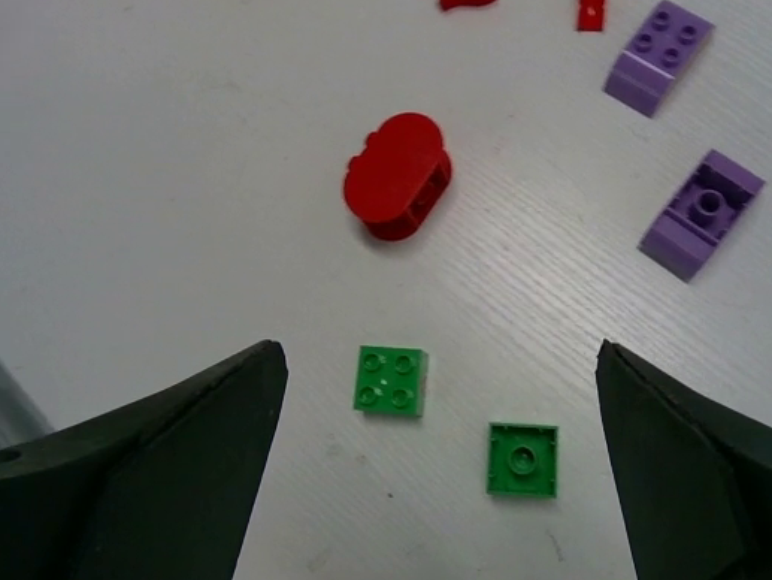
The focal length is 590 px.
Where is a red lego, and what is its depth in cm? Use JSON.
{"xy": [399, 177], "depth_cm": 29.3}
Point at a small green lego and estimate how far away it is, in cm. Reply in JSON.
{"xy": [521, 455], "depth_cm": 26.9}
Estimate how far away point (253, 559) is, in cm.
29.0
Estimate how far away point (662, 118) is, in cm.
31.7
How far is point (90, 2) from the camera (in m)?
0.386
